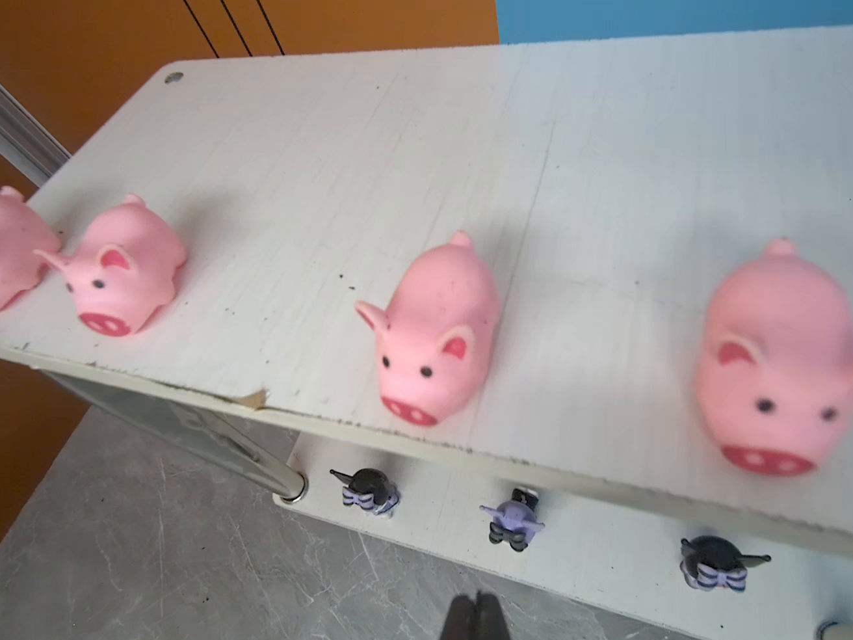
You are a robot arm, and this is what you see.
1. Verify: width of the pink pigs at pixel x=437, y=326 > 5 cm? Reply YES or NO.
NO
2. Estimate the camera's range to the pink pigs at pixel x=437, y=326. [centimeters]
10.8 cm
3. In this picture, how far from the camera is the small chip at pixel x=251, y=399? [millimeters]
140 mm
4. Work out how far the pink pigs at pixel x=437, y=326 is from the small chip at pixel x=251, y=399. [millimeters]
72 mm
